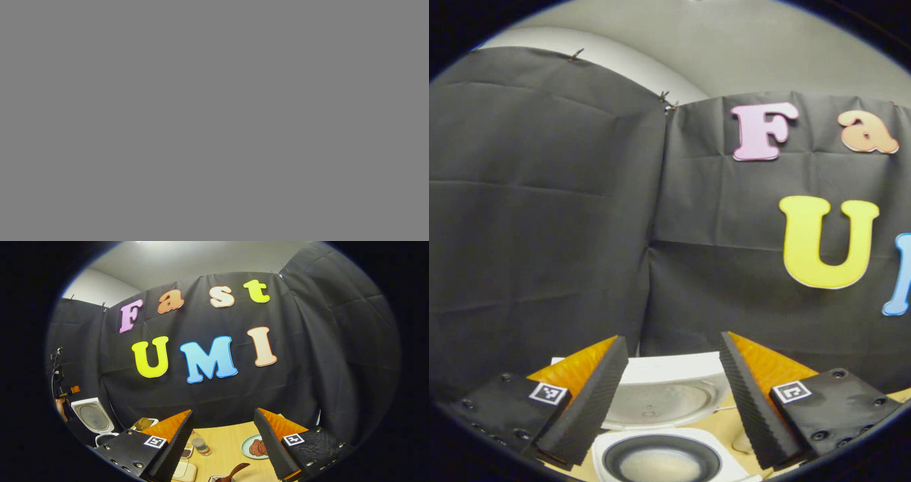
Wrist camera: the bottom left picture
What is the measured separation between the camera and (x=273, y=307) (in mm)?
777

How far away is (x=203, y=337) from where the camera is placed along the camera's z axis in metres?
0.765

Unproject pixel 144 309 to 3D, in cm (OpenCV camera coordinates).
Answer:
(-58.0, -47.4, 77.8)

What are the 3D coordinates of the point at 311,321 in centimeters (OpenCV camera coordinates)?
(73.7, -35.4, 65.1)

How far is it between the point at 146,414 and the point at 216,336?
844mm

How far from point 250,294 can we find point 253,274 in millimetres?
363

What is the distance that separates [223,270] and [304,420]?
253.5cm

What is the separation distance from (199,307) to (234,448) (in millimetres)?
1002

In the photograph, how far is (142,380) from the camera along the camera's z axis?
74.7cm

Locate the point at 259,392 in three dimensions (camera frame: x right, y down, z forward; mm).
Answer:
(294, 233, 723)

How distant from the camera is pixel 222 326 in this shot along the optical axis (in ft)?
2.529

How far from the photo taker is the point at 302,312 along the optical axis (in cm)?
70.2

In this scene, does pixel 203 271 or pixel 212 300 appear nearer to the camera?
pixel 212 300

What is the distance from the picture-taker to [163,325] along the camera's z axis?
0.770 m

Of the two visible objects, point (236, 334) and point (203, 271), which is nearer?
point (236, 334)

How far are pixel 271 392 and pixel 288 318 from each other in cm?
64.8

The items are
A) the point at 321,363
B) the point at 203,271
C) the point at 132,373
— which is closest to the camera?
the point at 321,363

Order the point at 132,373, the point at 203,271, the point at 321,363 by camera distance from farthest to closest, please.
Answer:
the point at 203,271
the point at 132,373
the point at 321,363

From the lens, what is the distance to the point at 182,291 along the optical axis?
79.8 centimetres

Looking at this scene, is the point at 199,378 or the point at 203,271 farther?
the point at 203,271

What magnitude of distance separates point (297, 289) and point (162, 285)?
1223 millimetres

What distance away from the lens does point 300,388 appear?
69.7 cm

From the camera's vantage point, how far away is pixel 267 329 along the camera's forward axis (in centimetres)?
75.8
